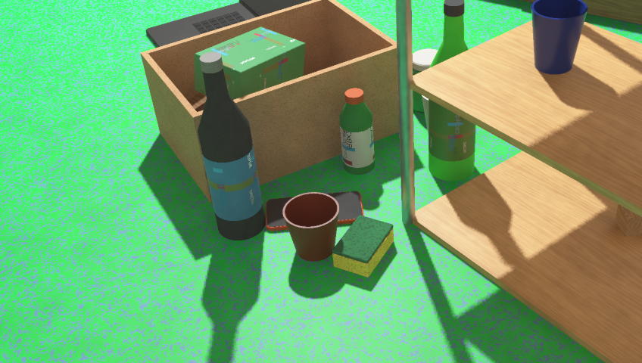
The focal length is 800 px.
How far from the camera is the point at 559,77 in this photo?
1073 mm

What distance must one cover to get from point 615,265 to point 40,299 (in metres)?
0.829

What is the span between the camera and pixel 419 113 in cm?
149.9

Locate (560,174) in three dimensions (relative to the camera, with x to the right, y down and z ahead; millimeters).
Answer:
(387, -12, 1299)

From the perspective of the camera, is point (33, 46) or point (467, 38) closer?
point (467, 38)

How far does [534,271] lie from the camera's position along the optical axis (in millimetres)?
1128

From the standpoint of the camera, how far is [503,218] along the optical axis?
4.017ft

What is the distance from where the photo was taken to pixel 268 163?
1.346m

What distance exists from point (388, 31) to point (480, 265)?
77.8 centimetres

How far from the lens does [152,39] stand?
5.970 ft

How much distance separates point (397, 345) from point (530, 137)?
12.65 inches

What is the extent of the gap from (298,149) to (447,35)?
325mm

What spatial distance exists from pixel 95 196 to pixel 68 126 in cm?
25.5

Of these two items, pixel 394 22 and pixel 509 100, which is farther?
pixel 394 22

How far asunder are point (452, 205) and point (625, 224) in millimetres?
256

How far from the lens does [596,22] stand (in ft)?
5.667

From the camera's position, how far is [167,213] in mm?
1320

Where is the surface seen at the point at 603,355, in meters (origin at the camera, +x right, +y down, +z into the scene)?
(0.352, 0.217, 1.002)

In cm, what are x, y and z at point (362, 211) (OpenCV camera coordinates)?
(6.5, 4.7, 127.0)

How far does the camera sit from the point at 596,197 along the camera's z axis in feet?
4.083

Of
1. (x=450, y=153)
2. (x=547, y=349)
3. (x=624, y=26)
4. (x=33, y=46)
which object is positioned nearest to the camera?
(x=547, y=349)

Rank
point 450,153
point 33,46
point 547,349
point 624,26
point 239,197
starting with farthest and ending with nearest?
point 33,46
point 624,26
point 450,153
point 239,197
point 547,349

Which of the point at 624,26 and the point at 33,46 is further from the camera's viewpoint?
the point at 33,46
